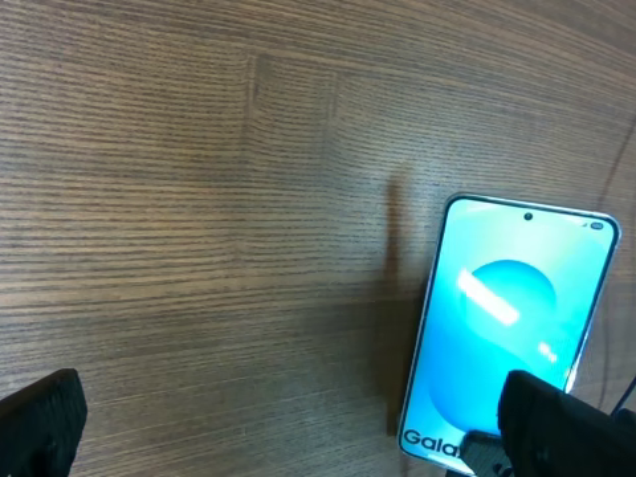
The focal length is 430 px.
Is the phone at (509, 330) in excess of 0.084 m from the lens? Answer: Yep
Between point (268, 118) and the phone at (509, 330), how far is it, in metres? Tell me briefly. Answer: ~0.145 m
Can you tell if point (119, 196) is closer to the camera than point (471, 141)? Answer: Yep
Order point (505, 236) and point (96, 281) by distance to the camera: which is closest? Tell me briefly. Answer: Point (96, 281), I think.
How far from point (96, 281) is point (505, 236), in metres? Tell me briefly. Answer: approx 0.171 m
Is it point (369, 159) or point (268, 118) that's farther from the camera? Tell me briefly. Answer: point (369, 159)
